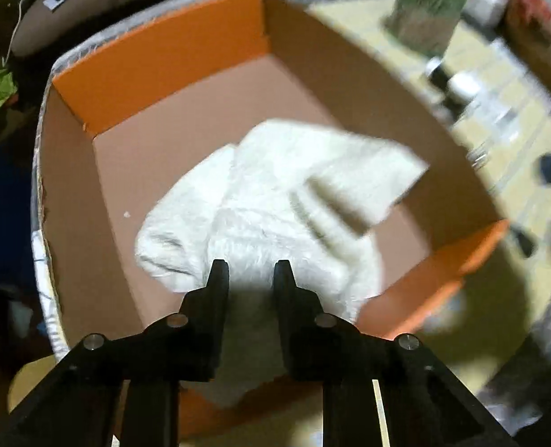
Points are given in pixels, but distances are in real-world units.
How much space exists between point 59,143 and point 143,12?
37.6 cm

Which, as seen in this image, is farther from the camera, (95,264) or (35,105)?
(35,105)

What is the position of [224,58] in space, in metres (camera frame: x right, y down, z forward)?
(-0.053, -0.178, 0.255)

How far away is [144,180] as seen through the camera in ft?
0.750

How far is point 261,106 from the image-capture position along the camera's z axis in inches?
10.07

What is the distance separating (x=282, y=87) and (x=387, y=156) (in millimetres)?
148

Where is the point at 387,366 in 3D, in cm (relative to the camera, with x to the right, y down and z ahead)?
(3.4, 4.4, 7.0)

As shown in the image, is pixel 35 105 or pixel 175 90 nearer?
pixel 175 90

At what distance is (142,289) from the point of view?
0.648 feet

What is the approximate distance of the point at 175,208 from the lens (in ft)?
0.600

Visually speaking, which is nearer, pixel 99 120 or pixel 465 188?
pixel 465 188

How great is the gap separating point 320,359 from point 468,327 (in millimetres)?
201

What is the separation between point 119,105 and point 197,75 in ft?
0.298

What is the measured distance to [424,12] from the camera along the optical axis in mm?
235

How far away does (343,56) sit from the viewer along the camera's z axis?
0.189 metres

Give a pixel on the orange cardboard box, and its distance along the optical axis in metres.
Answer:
[163, 53], 0.215 metres

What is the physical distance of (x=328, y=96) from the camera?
23.8 centimetres

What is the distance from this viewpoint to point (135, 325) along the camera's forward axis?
0.176 metres
